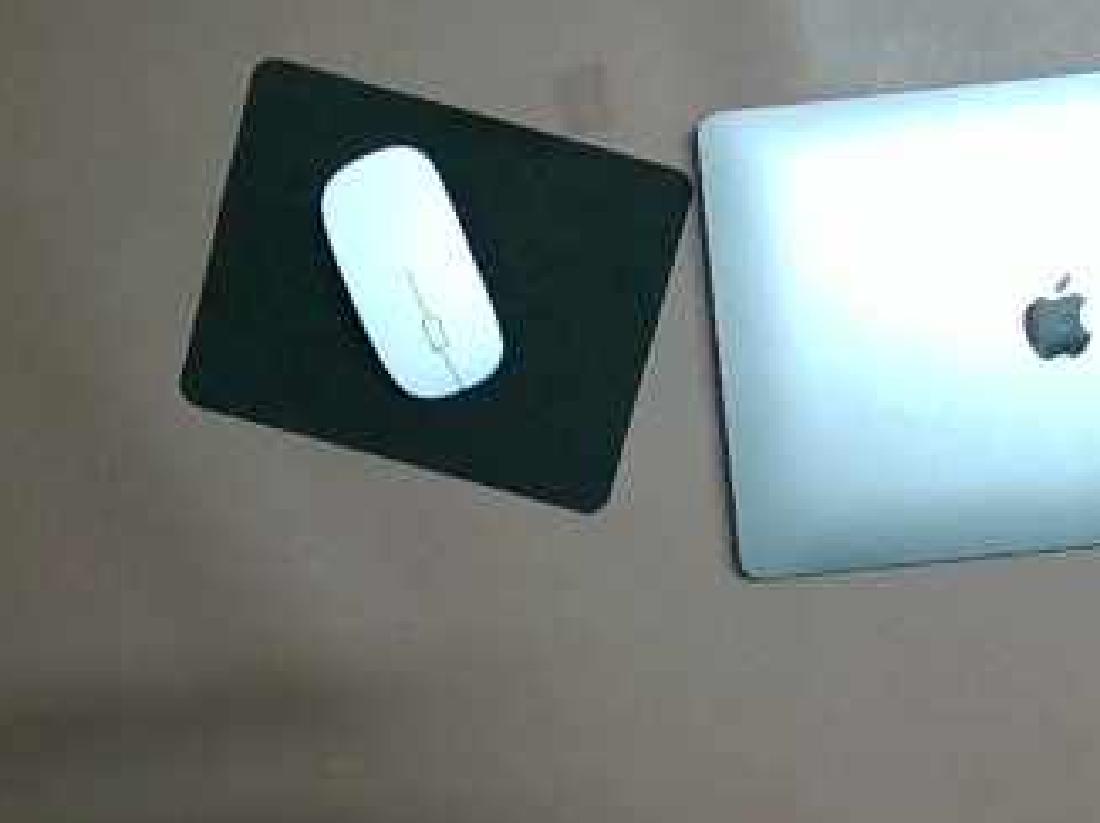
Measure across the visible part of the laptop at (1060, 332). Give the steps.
True span ≈ 20.9 cm
Endpoints: (1034, 81), (1082, 544)
Span in pixels = √((1082 − 1034)² + (544 − 81)²) = 465 px
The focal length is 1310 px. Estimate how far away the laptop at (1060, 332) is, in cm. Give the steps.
Distance from the camera = focal length × true span ÷ span in pixels = 1310 × 20.9 ÷ 465 = 58.9 cm
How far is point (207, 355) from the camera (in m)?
0.605
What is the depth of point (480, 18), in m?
0.582
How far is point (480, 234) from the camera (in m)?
0.595
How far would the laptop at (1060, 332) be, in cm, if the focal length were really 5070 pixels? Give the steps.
Distance from the camera = focal length × true span ÷ span in pixels = 5070 × 20.9 ÷ 465 = 227.9 cm
